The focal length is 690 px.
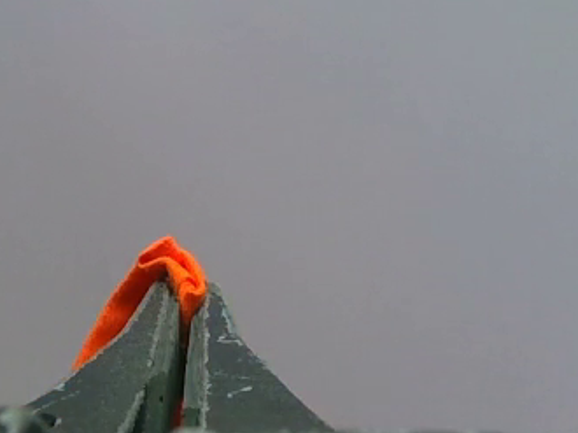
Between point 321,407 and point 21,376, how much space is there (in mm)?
364

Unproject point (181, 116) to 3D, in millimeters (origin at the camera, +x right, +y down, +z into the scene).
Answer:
(-110, -101, 690)

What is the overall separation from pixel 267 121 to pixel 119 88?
0.511 feet

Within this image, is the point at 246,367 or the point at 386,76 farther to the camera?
the point at 386,76

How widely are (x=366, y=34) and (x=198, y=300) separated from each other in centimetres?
63.0

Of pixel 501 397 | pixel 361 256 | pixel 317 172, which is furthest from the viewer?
pixel 501 397

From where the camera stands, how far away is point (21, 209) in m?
0.674

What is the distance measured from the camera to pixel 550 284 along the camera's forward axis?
89.2cm

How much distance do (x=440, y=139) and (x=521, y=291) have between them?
0.239 m

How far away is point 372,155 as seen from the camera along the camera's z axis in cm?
76.4

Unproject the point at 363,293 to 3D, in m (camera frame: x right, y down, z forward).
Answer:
(0.086, 0.091, 0.823)

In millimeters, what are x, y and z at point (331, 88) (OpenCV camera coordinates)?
(43, -134, 725)

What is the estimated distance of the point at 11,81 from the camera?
24.83 inches

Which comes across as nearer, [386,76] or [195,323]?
[195,323]

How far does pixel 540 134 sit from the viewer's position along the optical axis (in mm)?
814

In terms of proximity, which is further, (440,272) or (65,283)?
(440,272)

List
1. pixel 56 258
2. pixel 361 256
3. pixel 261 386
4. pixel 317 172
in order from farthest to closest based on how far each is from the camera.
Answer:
pixel 361 256
pixel 317 172
pixel 56 258
pixel 261 386

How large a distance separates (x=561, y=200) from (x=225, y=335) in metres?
0.816

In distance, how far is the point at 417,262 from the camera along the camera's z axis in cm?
82.8

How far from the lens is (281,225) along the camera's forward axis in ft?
2.501

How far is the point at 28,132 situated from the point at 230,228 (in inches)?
9.20

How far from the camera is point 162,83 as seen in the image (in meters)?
0.673

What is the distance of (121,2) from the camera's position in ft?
2.089
